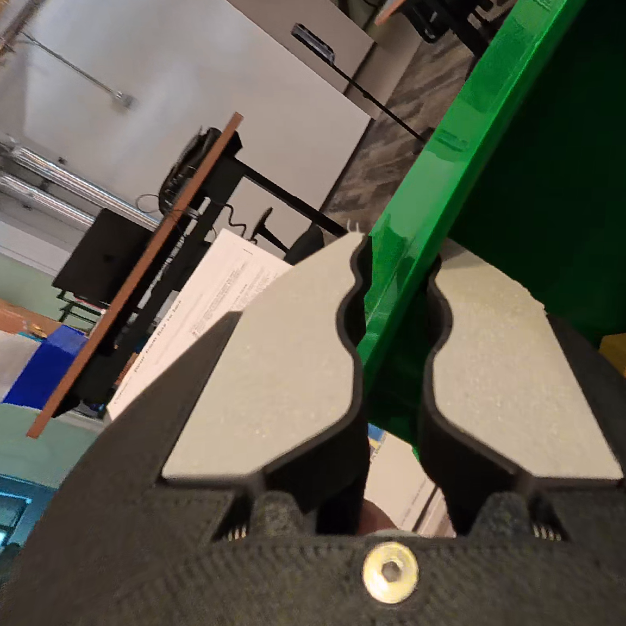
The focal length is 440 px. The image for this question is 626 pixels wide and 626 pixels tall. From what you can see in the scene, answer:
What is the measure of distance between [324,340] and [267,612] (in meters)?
0.046

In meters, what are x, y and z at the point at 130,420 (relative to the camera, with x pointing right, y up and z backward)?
(-0.028, -0.016, -0.079)

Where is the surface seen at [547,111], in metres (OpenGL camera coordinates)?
(0.112, 0.096, -0.181)

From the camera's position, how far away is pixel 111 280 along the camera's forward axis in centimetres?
178.0

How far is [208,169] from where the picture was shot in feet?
5.003

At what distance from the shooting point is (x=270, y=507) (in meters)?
0.064

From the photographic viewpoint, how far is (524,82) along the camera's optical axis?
0.313 feet

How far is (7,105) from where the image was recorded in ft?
12.979

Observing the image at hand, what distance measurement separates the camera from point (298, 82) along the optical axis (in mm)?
4462

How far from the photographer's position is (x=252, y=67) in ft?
14.205

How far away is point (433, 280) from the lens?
0.325ft

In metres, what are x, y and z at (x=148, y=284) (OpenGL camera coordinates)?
(-0.560, 0.122, -1.714)

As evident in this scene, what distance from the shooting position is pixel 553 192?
19.5 cm
